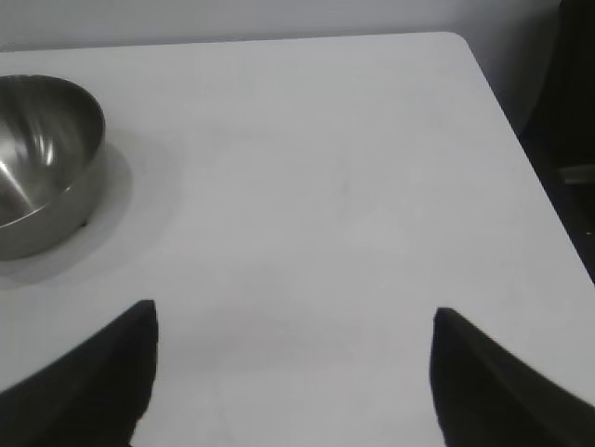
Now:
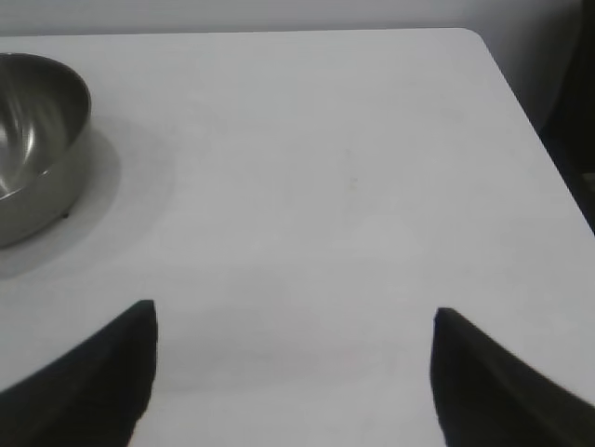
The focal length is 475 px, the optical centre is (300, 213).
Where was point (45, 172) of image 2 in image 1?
[68, 188]
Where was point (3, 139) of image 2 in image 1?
[24, 154]
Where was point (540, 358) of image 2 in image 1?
[511, 344]
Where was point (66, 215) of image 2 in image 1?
[84, 224]
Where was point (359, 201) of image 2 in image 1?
[351, 205]
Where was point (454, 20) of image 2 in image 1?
[441, 26]
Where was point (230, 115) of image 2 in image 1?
[231, 126]
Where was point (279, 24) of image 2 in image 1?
[275, 34]
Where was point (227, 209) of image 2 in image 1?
[230, 214]
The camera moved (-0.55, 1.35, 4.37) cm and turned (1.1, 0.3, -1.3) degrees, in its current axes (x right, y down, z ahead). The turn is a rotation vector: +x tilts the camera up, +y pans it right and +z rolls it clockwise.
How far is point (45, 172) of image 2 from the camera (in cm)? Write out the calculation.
In image 1: (68, 188)
Lens distortion: small
With the camera's turn undone = (68, 188) rotated by (-1.1, -0.3, 1.3) degrees = (66, 192)
Parallax in x = 66 - 45 = 21 px
Pixels from centre = 66 - 300 = -234 px
Depth = (focal length × move right - pixels from centre × move ahead) / parallax = (475 × (-0.55) - (-234) × 4.37) / 21 = (-261.25 - (-1022.58)) / 21 = 761.33 / 21 = 36.3 cm
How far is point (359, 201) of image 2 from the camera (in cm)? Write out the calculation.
In image 1: (351, 205)
Lens distortion: small
With the camera's turn undone = (351, 205) rotated by (-1.1, -0.3, 1.3) degrees = (349, 215)
Parallax in y = 215 - 201 = 14 px
Pixels from centre = 215 - 213 = 2 px
Depth = (focal length × move down - pixels from centre × move ahead) / parallax = (475 × 1.35 - 2 × 4.37) / 14 = (641.25 - 8.74) / 14 = 632.51 / 14 = 45.2 cm
